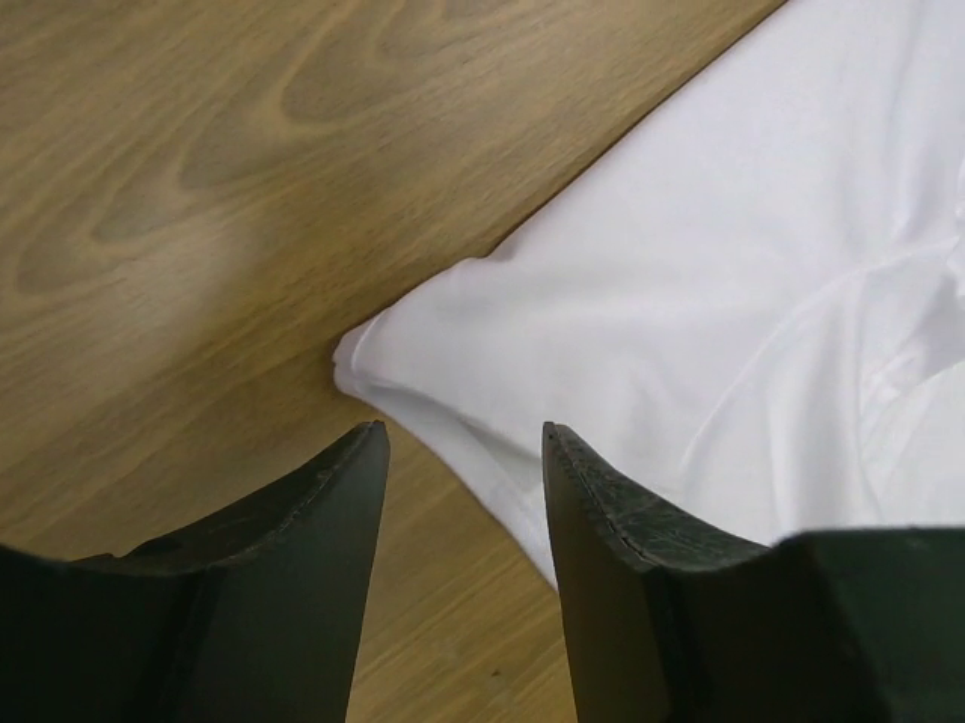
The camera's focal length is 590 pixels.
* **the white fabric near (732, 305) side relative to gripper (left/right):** Right
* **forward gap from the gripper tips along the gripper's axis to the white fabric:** 85 mm
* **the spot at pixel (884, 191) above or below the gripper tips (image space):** Above
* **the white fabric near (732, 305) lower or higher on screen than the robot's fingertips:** Higher
